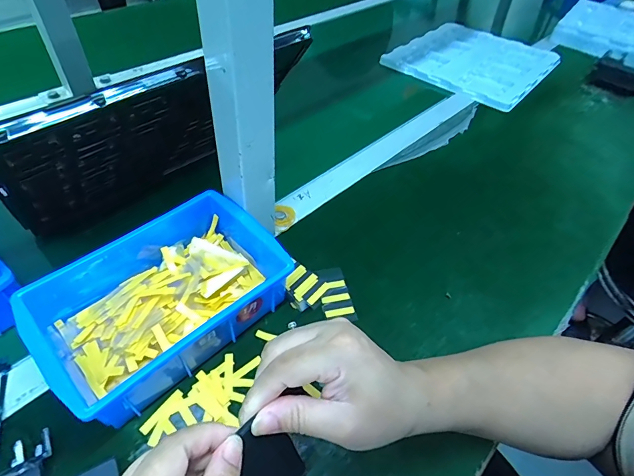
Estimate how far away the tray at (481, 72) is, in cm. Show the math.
Edge pixels: (380, 63), (560, 58)
True span: about 37.2 cm
Span in pixels = sqrt((560 - 380)^2 + (63 - 58)^2) = 180 px
Focal length: about 380 px
Distance = focal length * true span / span in pixels = 380 * 37.2 / 180 = 78.5 cm
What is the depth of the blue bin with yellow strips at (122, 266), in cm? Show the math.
Edge pixels: (43, 376), (269, 232)
True span: about 25.0 cm
Span in pixels = sqrt((269 - 43)^2 + (376 - 232)^2) = 268 px
Distance = focal length * true span / span in pixels = 380 * 25.0 / 268 = 35.4 cm
